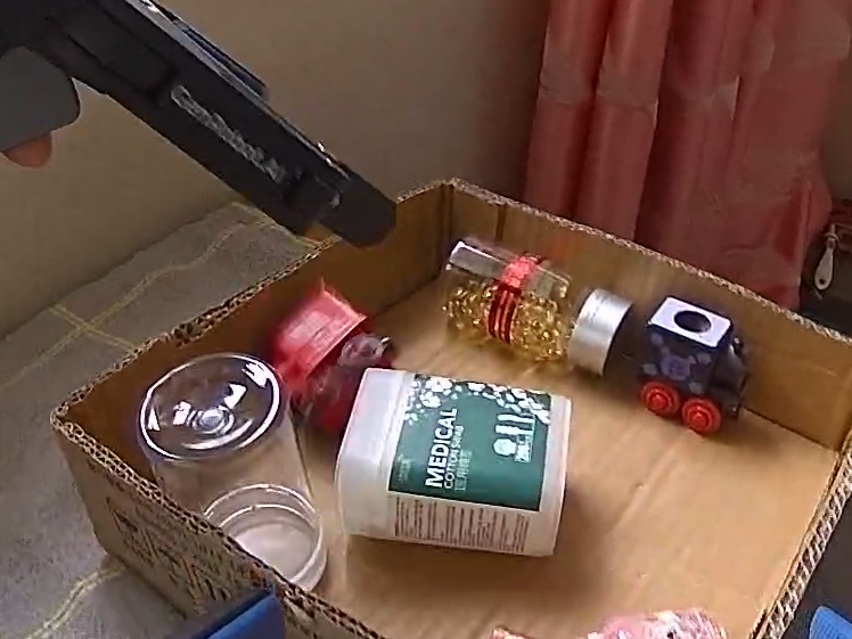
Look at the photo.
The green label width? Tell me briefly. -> Measured across, the green label comes to 5.4cm.
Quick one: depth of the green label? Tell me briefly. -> In this image, the depth of the green label is roughly 30.8cm.
